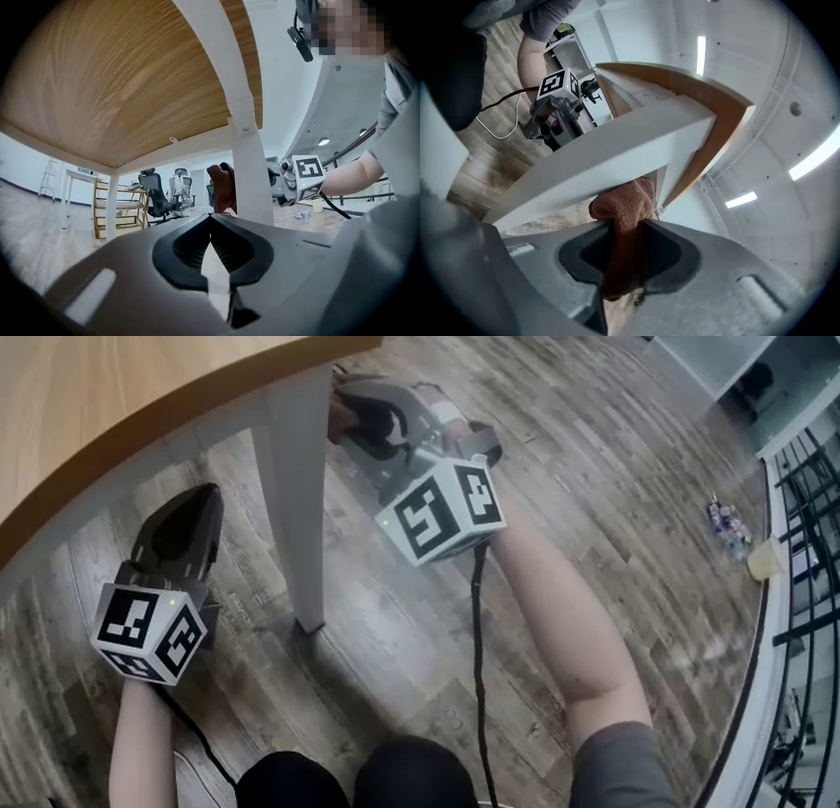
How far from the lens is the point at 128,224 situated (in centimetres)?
105.9

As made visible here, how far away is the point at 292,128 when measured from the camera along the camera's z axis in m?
2.540

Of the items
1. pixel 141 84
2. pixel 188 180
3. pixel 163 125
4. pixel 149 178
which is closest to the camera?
pixel 141 84

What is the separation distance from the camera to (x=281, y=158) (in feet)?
13.874

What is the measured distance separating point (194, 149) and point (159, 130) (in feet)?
0.296

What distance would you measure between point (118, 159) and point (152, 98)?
377 millimetres

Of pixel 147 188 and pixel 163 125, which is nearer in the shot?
pixel 163 125

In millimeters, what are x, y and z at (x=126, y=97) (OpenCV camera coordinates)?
(-132, -111, 111)

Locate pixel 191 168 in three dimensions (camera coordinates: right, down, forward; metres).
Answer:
(-1.132, 0.121, 6.304)

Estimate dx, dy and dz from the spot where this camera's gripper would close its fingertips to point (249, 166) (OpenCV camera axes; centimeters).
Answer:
(5.3, -5.4, 3.4)

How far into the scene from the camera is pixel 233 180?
19.9 centimetres

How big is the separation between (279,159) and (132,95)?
550.2cm

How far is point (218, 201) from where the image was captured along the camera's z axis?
18.9cm

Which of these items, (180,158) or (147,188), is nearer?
(180,158)

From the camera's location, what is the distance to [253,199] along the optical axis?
13.3 centimetres

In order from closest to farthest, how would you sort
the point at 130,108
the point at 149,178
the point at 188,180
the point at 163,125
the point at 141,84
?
the point at 141,84
the point at 130,108
the point at 163,125
the point at 149,178
the point at 188,180

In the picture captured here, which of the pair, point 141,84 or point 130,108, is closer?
point 141,84

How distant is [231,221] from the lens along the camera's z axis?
0.085 metres

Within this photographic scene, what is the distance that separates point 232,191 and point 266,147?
541.8 cm

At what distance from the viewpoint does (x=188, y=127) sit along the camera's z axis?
0.198m

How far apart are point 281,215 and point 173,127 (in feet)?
8.844

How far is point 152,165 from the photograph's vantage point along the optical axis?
11.45 inches

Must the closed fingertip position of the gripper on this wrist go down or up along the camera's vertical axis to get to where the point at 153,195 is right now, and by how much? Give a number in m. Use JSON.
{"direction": "down", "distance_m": 0.384}

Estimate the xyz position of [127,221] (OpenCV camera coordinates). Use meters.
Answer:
(-1.207, 0.831, 1.109)

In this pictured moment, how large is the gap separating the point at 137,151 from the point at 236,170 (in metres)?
0.317

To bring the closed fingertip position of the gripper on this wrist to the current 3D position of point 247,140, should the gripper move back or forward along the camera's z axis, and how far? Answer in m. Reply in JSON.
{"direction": "forward", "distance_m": 0.043}

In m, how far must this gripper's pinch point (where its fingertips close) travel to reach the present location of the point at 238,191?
0.053
